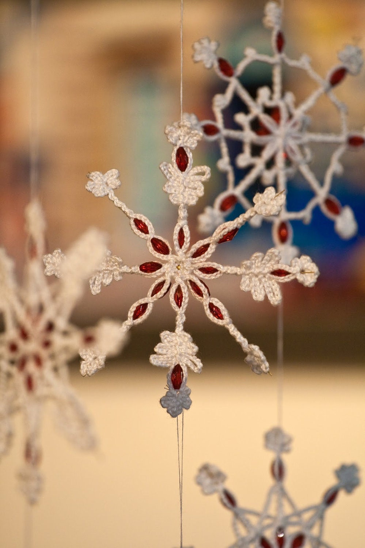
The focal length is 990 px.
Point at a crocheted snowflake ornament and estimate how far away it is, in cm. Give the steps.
Location: (193, 266)
Edges: (177, 124), (188, 406)
Span in the image = √((188 − 177)² + (406 − 124)²) = 282 px
Physical span ≈ 10.5 cm
Depth = focal length × physical span ÷ span in the image = 990 × 10.5 ÷ 282 = 36.9 cm
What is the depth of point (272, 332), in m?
0.48
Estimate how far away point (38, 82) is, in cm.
51.4
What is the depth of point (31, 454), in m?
0.44
